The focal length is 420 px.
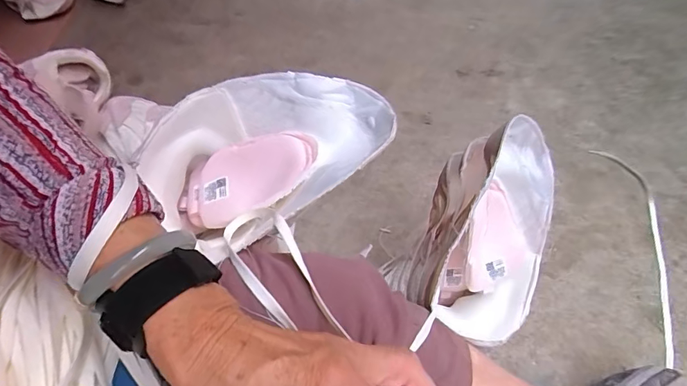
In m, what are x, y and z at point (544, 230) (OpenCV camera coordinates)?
(0.227, 0.042, 0.478)

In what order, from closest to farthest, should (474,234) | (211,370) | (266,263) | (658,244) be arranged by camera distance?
1. (211,370)
2. (266,263)
3. (474,234)
4. (658,244)

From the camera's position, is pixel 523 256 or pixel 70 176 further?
pixel 523 256

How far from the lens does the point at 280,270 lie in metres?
0.305

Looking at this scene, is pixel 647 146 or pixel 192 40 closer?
pixel 647 146

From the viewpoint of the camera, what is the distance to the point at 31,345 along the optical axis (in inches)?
9.33

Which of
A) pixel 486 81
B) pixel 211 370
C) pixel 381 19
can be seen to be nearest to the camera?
pixel 211 370

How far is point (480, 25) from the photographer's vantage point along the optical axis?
1101 mm

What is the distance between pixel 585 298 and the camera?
0.656m

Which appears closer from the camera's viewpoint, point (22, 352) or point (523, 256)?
point (22, 352)

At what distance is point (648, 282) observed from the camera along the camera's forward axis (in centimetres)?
66.7

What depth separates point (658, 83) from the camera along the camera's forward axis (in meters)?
0.988

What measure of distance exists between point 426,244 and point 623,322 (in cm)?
39.1

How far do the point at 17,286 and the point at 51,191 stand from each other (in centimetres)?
9.0

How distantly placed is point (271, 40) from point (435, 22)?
438 millimetres

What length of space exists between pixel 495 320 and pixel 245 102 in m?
0.356

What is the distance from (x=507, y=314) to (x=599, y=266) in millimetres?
316

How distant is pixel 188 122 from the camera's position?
41.7 centimetres

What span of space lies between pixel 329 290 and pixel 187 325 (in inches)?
4.89

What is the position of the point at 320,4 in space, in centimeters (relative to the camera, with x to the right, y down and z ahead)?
(-6.5, -54.3, 121.9)

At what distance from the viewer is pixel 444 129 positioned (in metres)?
0.887

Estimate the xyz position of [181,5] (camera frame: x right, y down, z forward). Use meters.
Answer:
(-0.495, -0.573, 1.291)

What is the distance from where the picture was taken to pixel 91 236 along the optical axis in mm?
206
